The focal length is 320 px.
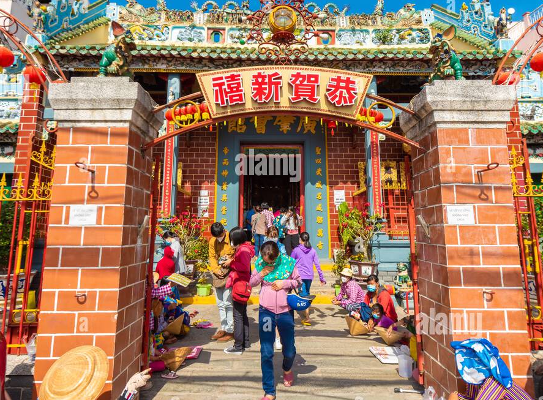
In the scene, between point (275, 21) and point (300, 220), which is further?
point (300, 220)

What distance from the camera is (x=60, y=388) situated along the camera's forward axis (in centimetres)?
210

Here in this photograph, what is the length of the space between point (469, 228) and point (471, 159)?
2.14 feet

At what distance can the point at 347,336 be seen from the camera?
5264 mm

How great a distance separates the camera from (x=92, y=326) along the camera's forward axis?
290cm

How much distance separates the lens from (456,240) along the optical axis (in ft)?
9.74

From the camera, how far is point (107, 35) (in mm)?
11252

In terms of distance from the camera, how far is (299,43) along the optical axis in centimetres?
359

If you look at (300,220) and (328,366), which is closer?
(328,366)

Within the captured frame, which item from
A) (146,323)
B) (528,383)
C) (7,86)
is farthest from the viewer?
(7,86)

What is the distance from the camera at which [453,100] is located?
3.05 metres

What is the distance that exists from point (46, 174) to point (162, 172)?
2.93m

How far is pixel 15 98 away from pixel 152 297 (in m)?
8.94

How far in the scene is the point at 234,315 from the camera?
4.71 meters

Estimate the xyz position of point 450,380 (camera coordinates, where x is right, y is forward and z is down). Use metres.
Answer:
(1.56, 2.90, 1.57)

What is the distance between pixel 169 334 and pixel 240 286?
1.39 m

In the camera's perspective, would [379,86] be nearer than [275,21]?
No

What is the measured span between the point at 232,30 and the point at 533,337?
10633mm

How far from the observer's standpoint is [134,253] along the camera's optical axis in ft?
10.8

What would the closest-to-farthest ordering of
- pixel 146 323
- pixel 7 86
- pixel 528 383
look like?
pixel 528 383, pixel 146 323, pixel 7 86

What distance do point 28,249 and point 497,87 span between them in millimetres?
5428

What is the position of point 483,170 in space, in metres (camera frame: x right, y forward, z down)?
(1.94, 3.00, -0.28)

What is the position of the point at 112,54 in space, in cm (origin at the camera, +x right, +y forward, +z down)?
(-166, 334, -153)
